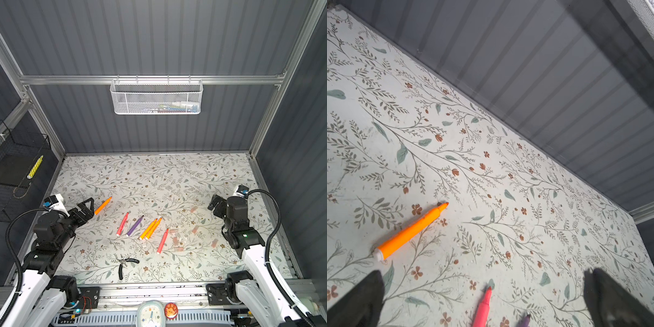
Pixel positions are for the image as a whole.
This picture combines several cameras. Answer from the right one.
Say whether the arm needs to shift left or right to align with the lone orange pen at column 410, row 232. left
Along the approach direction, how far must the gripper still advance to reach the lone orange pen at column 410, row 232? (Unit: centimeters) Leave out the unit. 14.1
